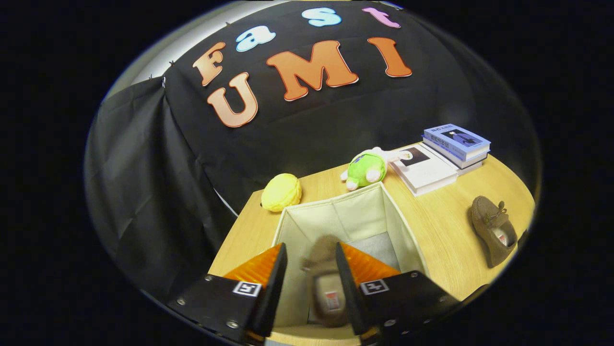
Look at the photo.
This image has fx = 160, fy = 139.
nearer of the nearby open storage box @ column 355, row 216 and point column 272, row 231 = the nearby open storage box @ column 355, row 216
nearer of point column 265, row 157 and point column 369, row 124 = point column 369, row 124
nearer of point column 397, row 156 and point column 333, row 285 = point column 333, row 285
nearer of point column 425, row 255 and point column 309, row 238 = point column 425, row 255
